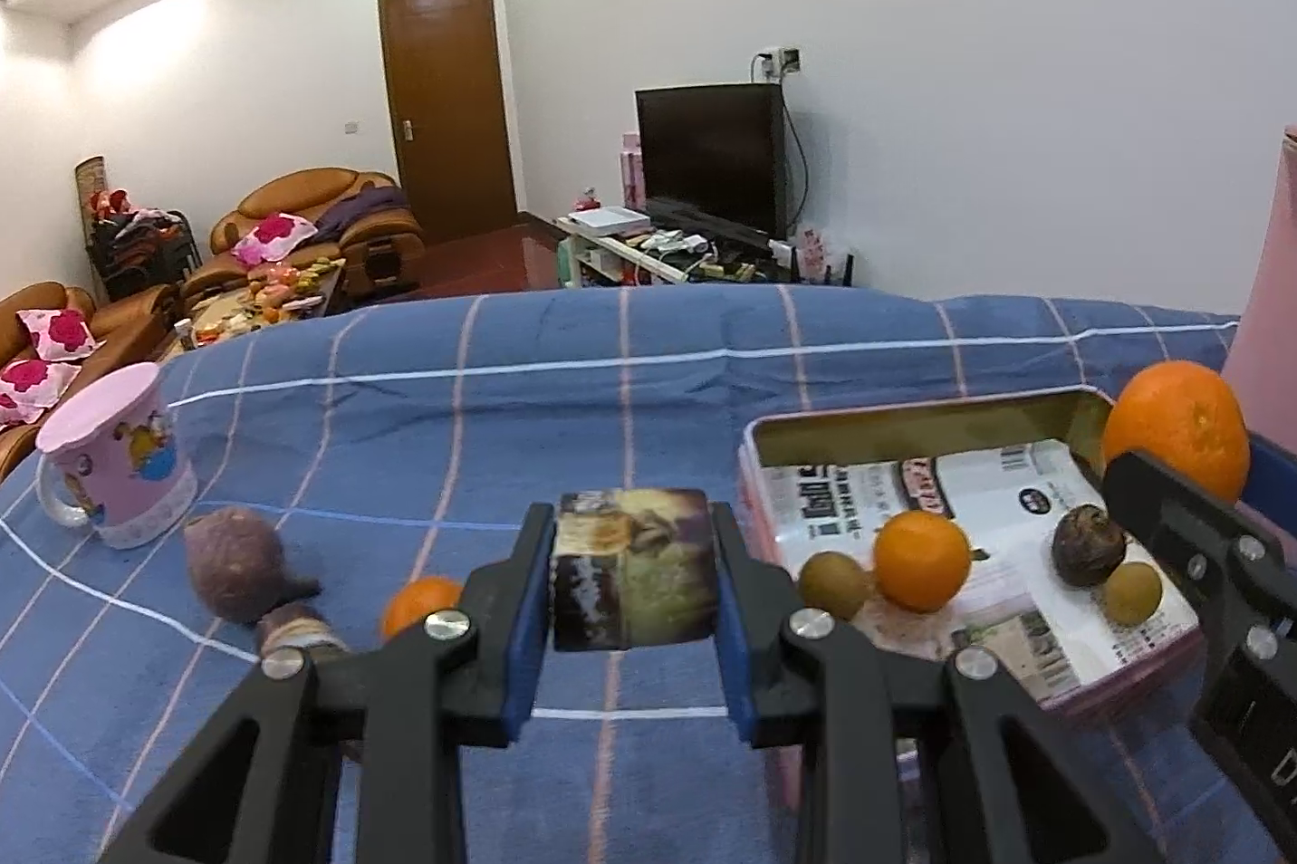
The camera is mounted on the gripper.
**Any idea how wide the printed block is?**
~0.029m.

**Can you estimate how far the printed block at (631, 568) is from the tin tray at (916, 416)?**
~0.186m.

